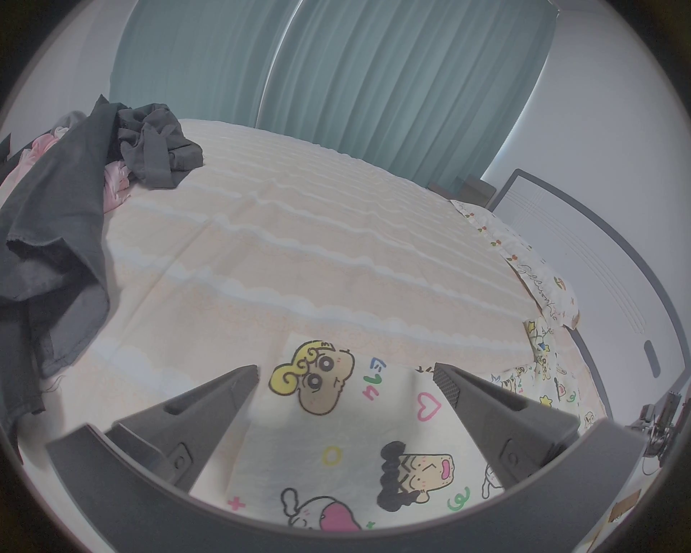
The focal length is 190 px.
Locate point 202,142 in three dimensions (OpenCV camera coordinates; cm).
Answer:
(-40.2, -38.3, 37.6)

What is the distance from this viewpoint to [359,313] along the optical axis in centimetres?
15.6

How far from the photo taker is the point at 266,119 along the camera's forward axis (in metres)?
0.918

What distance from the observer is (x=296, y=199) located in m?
0.271

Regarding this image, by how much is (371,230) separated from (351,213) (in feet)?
0.165

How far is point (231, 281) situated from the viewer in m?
0.132

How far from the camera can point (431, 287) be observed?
9.03 inches

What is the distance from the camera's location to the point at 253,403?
8.2 centimetres

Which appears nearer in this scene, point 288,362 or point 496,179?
point 288,362

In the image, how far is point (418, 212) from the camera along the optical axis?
0.488m

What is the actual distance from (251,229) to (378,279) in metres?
0.146

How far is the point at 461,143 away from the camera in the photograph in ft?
3.441

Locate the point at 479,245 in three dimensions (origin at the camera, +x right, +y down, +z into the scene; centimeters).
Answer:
(44.6, -10.2, 52.8)

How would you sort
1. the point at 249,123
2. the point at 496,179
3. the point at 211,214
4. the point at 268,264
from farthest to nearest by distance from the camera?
1. the point at 496,179
2. the point at 249,123
3. the point at 211,214
4. the point at 268,264

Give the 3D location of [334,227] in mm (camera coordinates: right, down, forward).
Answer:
(-13, -66, 246)

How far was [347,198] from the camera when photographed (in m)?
0.350

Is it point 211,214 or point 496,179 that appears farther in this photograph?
point 496,179

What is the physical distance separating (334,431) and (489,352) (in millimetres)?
203

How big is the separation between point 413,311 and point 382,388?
9.3 centimetres

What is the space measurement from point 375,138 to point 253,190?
1.165 m

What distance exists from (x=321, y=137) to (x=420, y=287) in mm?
1249

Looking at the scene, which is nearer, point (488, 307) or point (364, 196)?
point (488, 307)

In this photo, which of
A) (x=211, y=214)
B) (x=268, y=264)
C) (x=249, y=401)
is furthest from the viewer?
(x=211, y=214)
